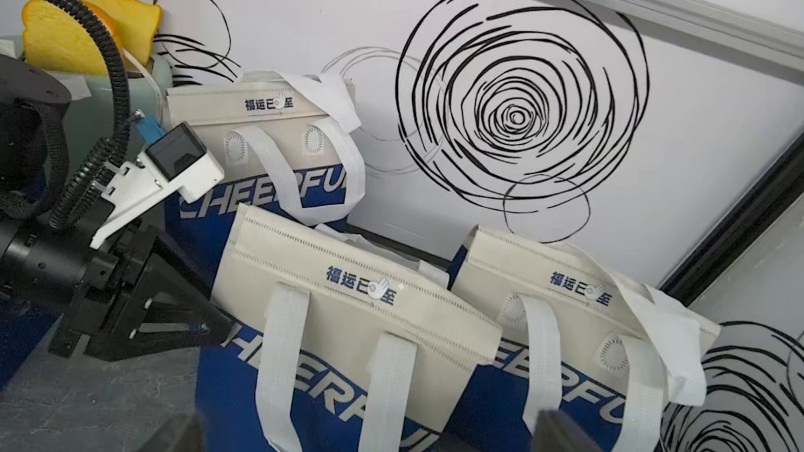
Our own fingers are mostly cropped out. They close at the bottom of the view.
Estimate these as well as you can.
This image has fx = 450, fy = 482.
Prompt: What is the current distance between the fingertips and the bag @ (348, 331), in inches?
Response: Approx. 8.5 in.

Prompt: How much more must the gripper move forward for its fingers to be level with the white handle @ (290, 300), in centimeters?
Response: Approx. 16.9 cm.

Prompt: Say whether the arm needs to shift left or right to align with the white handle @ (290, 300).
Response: Left.

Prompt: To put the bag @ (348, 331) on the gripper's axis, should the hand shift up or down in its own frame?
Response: Down.

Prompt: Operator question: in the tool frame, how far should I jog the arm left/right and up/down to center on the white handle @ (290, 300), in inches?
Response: Left 2.1 in, then down 4.4 in.

